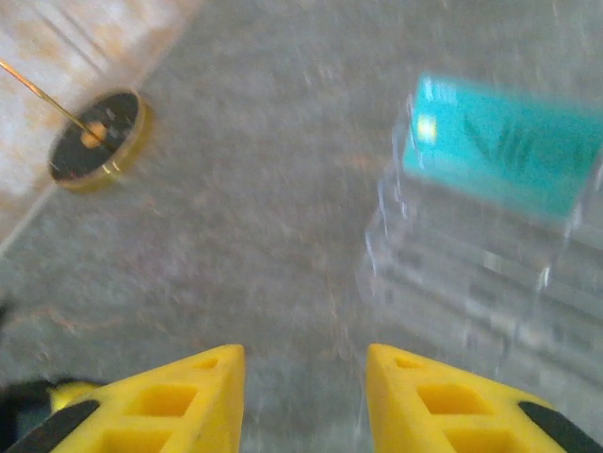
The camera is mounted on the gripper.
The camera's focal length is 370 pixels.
Operator: I want to know how far point 560,28 is from the camera.
Robot: I'd estimate 31.6 centimeters.
Operator: How much is the distance from point 588,349 to the teal card @ 504,150?
Robot: My estimate is 12.9 centimeters.
Operator: Work out how far the teal card @ 504,150 is from the camera's viewpoint.
Robot: It's 18.7 centimeters away.
Operator: Determine whether point 588,349 or point 478,87 is closer to the camera.
Robot: point 588,349
Operator: Which one's further back, point 560,130 or point 69,55?
Robot: Probably point 69,55.
Operator: What's the distance from my viewpoint to point 484,386?
Robot: Looks like 6.9 centimeters.
Operator: Estimate the distance between the camera and point 143,56.
Robot: That's 59.7 centimeters.
Operator: Quick check: how far is point 484,386 from point 560,130?
Robot: Around 15.0 centimeters.
